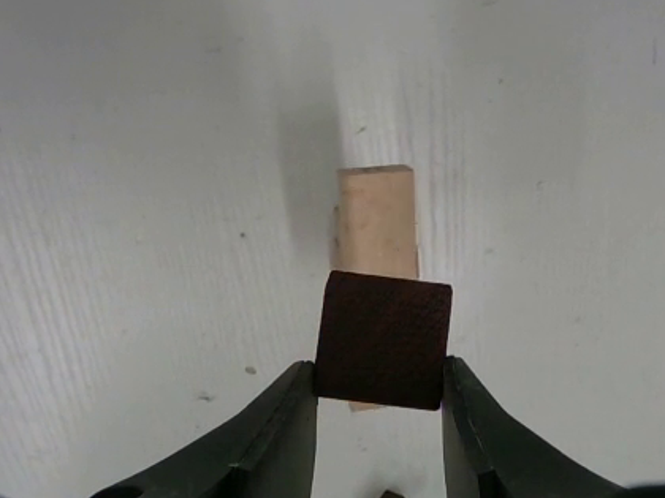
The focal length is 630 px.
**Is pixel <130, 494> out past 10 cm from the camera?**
no

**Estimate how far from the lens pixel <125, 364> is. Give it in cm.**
about 31.3 cm

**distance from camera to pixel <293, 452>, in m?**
about 0.114 m

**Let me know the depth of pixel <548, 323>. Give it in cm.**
about 32.9 cm

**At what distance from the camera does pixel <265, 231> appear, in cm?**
about 30.0 cm

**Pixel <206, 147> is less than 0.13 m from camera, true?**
no

